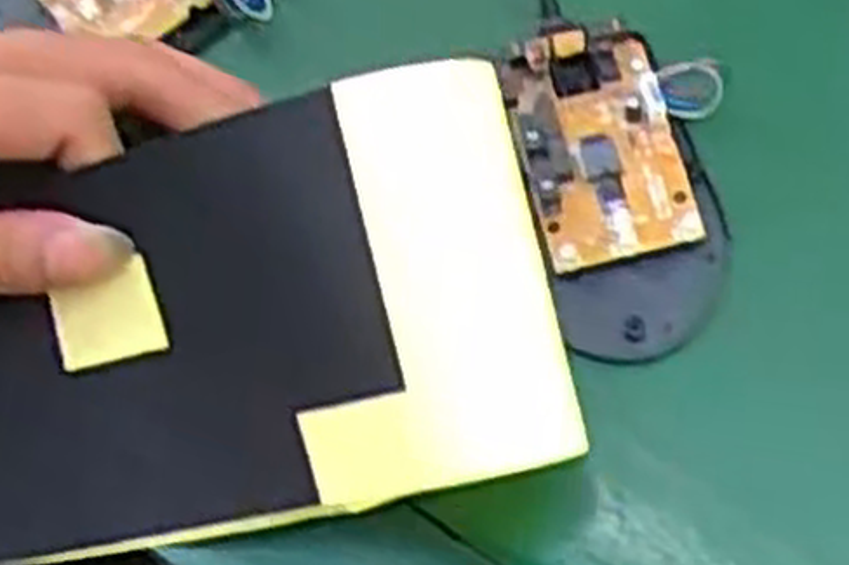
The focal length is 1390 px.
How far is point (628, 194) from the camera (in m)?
0.40
